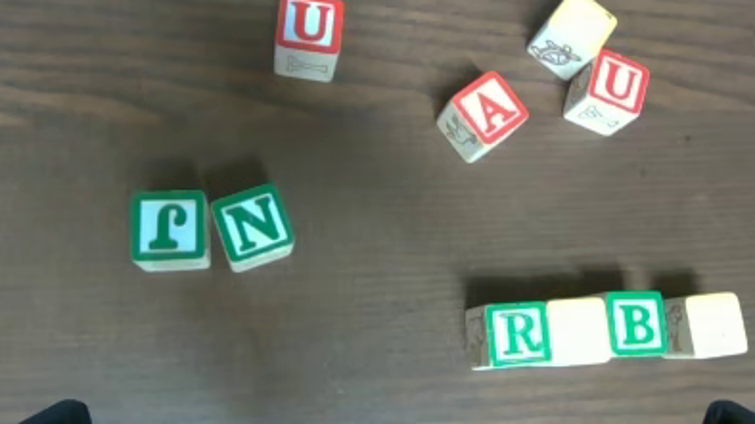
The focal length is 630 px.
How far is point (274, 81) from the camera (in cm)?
31.6
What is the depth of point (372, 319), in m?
0.30
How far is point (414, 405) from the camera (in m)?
0.29
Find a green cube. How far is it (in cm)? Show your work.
Pixel: (251, 213)
Edges: (242, 193), (265, 262)
Size in pixels = √((265 − 242)² + (262 − 193)²) = 73 px
Actual size ≈ 3.1 cm
Distance from the camera = focal length × actual size ÷ size in pixels = 630 × 3.1 ÷ 73 = 26.8 cm
